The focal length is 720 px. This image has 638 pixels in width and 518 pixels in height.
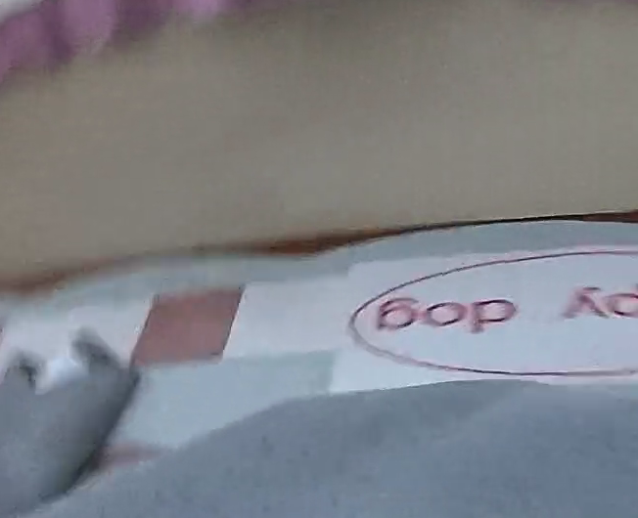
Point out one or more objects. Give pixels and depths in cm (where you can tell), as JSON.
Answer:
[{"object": "grey garment", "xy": [381, 503]}, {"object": "checked sheet", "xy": [586, 318], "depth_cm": 36.9}]

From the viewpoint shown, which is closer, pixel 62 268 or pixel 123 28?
pixel 123 28

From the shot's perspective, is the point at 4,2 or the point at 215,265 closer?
the point at 4,2

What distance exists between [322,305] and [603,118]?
0.645 ft

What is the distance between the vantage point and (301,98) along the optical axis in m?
0.417

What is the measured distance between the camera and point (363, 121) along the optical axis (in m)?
0.420

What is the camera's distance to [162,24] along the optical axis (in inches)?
15.65

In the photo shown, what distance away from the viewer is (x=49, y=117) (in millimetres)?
447

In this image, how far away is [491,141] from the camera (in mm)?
415

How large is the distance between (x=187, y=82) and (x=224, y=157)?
5.5 centimetres

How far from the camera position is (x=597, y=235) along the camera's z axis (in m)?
0.417

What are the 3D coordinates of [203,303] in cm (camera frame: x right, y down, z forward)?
(-7.3, 2.7, 45.6)

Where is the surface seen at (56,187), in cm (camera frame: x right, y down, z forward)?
(-18.0, -5.5, 48.2)

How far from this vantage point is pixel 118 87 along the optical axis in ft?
1.403

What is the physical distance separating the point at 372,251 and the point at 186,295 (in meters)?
0.122

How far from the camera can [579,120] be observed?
15.59 inches

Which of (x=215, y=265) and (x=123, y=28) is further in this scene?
(x=215, y=265)

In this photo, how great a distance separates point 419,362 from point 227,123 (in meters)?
0.183
